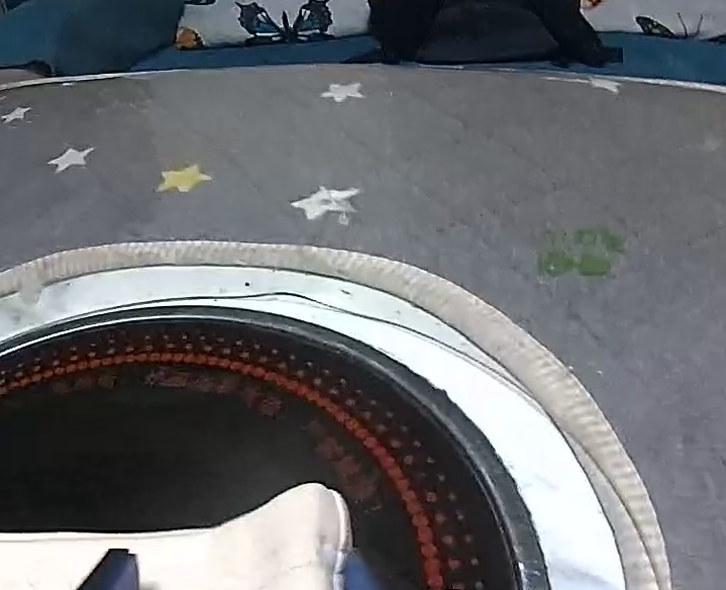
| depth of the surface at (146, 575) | 159 mm |
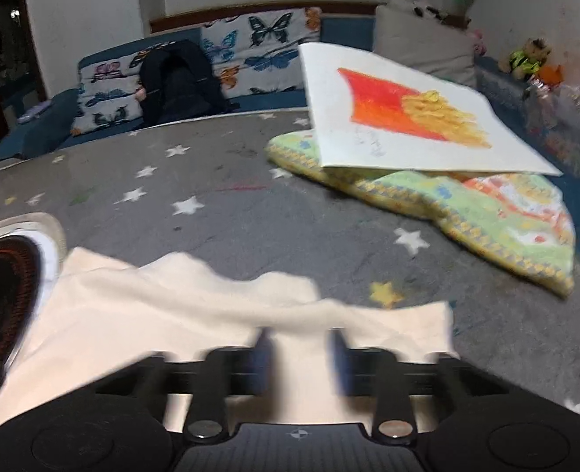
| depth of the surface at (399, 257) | 221 mm |
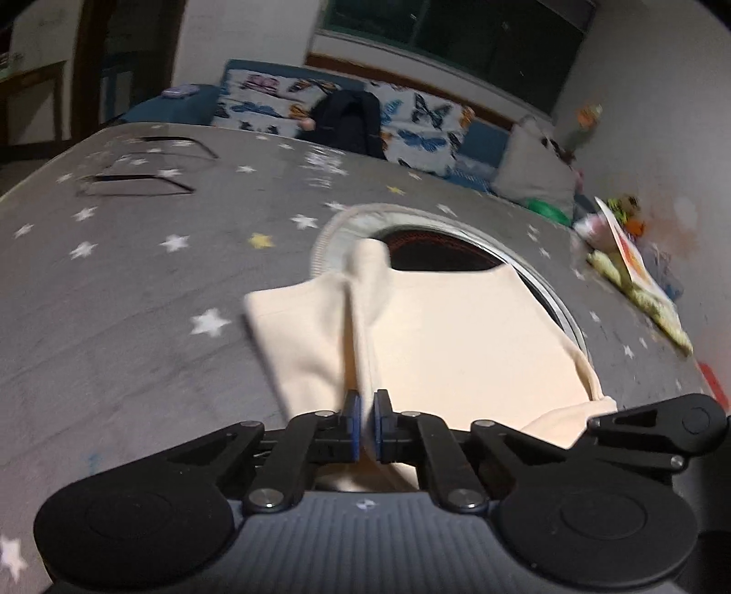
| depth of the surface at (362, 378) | 168 mm |
